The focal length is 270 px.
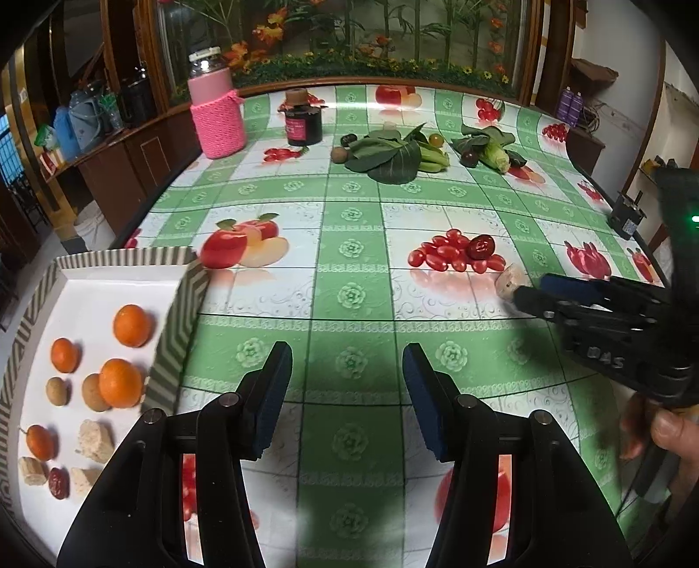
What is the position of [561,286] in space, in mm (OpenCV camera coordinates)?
(170, 0, 163)

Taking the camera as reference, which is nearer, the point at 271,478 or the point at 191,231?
the point at 271,478

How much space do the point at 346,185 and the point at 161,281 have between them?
0.718ft

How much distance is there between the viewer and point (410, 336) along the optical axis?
179 mm

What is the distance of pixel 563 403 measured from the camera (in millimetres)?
136

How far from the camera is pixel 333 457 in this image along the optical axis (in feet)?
0.423

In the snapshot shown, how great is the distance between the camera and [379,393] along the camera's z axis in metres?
0.155

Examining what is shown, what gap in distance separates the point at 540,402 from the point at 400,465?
0.357ft

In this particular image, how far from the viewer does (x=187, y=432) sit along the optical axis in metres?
0.066

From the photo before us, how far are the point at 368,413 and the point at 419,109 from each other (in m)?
0.528

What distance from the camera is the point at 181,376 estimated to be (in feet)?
0.514

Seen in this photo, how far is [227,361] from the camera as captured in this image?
0.547 ft

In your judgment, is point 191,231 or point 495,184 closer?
point 191,231

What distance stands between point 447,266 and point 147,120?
1.439 m

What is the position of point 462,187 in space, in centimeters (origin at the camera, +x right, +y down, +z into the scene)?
(14.5, -12.3, 29.9)

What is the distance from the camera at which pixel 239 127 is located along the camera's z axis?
0.351 m

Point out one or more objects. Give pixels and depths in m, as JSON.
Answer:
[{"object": "bench", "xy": [350, 271], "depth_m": 0.214}, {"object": "tray", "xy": [175, 341], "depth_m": 0.147}]

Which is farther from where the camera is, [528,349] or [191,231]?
[191,231]
